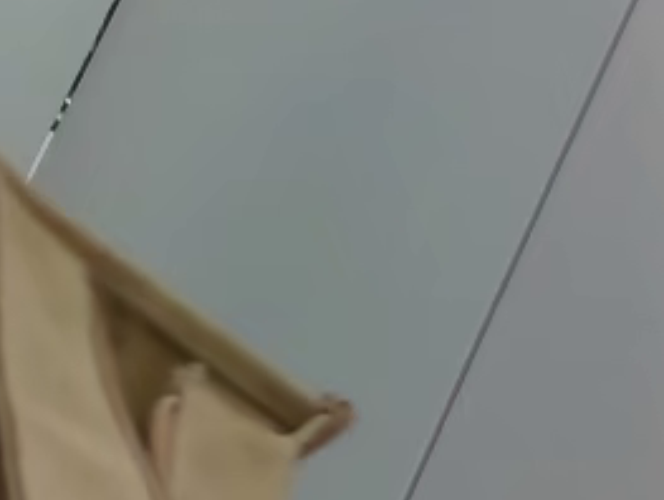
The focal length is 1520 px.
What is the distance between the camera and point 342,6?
90.9cm

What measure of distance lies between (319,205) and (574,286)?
16.3 centimetres

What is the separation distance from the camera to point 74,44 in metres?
0.994

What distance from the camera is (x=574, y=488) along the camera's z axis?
733 millimetres

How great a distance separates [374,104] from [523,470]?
0.235 metres

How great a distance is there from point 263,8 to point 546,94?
0.206 m

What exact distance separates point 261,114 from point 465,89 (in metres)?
0.132

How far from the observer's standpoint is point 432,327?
31.45 inches

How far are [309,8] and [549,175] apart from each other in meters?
0.203

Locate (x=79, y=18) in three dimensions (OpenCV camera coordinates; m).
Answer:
(-0.165, -0.152, 0.992)

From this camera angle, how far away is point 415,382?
79.1 cm

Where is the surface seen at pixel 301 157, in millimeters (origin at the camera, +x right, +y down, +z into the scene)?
(-17, -53, 883)

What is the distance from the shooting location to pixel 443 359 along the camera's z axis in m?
0.788

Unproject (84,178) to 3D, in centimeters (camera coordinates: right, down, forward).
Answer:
(-15.7, -4.6, 96.4)

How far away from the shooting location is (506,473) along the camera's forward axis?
75.1 centimetres

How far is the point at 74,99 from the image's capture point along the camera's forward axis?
0.991 meters

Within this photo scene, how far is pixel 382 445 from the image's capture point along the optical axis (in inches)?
30.93
